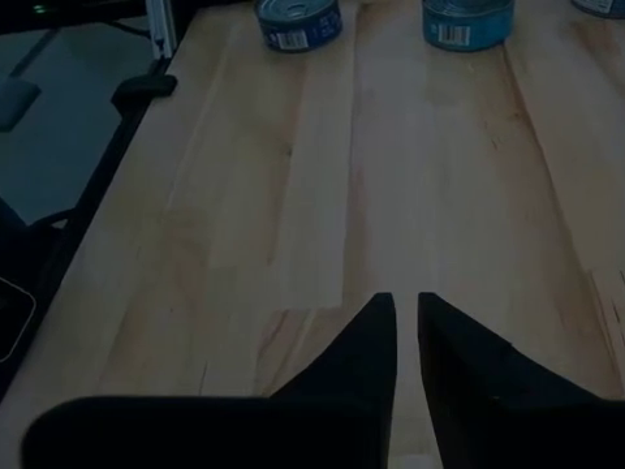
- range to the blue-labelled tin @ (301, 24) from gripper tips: 0.374 m
